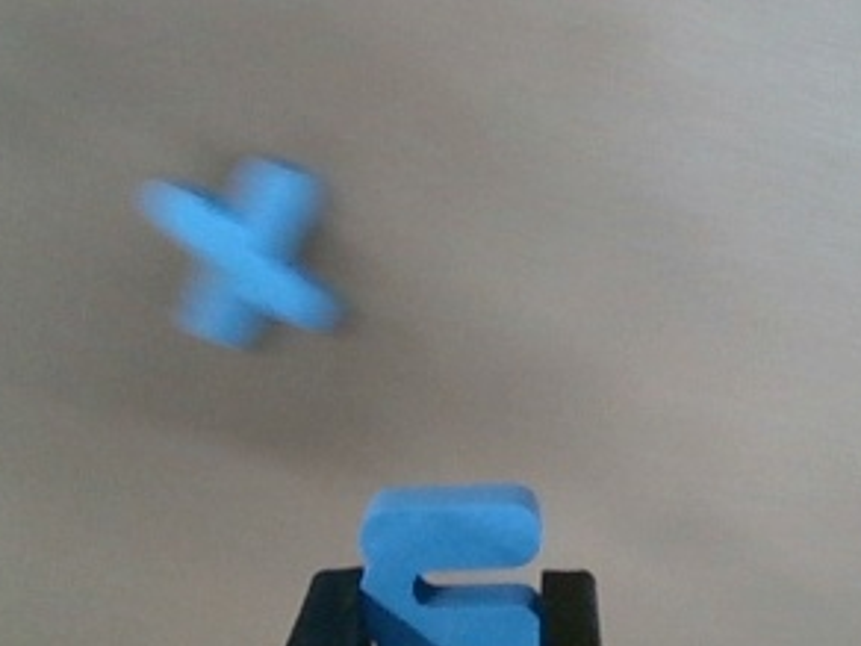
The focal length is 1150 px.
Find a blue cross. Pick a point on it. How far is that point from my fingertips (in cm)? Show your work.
Where the fingertips would meet: pixel (453, 629), depth ≈ 16.4 cm
Blue cross: pixel (243, 237), depth ≈ 21.1 cm
Forward = object depth − fingertip depth = 21.1 − 16.4 = 4.7 cm
Right of the fingertips ≈ -4.2 cm
Down from the fingertips ≈ -5.5 cm
Straight-line distance = √(forward² + right² + down²) = √(4.7² + (-4.2)² + (-5.5)²) = 8.4 cm
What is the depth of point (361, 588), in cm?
15.3
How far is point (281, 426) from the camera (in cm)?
22.2
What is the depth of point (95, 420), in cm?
22.3
